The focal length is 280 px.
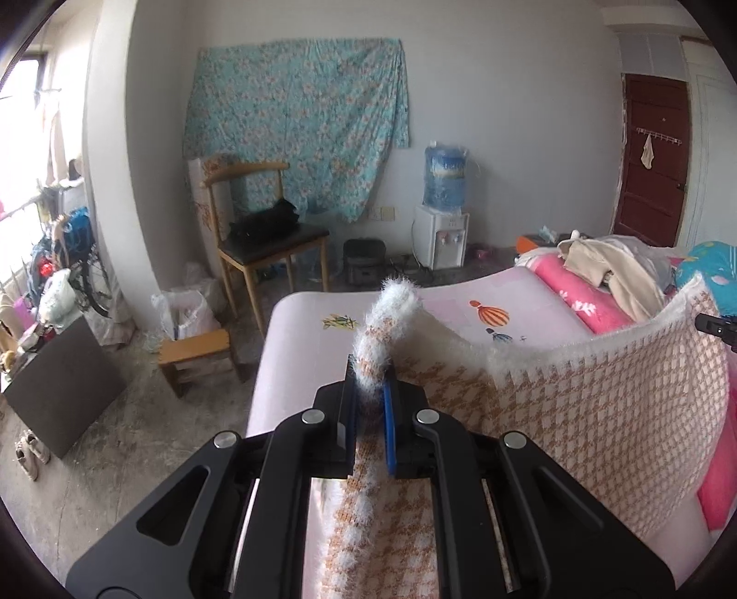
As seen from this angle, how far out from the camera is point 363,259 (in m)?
1.510

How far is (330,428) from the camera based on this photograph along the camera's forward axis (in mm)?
78

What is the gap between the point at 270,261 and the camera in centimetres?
101.6

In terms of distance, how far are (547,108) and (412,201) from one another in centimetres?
137.6

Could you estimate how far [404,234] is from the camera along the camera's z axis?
1.867m

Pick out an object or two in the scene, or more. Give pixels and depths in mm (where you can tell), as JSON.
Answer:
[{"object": "pink bed", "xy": [304, 332], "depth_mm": 493}, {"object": "brown door", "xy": [654, 157]}, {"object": "water dispenser", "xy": [442, 217]}, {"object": "wooden chair", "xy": [263, 240], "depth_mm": 1086}, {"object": "fuzzy orange-and-white houndstooth sweater", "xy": [599, 406]}, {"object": "low stool", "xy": [198, 355], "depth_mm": 846}]

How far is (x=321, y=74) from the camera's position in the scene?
124.7cm

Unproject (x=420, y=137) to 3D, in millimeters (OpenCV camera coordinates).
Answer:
(312, -972, 1548)

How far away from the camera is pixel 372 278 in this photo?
62.13 inches

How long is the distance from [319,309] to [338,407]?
0.474 m

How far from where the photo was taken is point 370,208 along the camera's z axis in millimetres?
1736

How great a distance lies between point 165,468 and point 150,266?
907 millimetres

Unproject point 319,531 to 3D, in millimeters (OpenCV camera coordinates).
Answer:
(-51, 241, 209)

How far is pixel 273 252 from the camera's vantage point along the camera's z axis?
101.6 cm

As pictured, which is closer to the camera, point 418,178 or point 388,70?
point 388,70

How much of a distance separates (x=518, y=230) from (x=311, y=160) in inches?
63.74

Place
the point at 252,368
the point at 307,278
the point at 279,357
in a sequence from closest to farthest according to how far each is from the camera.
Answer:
the point at 279,357 → the point at 252,368 → the point at 307,278

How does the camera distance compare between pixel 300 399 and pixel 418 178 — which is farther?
pixel 418 178
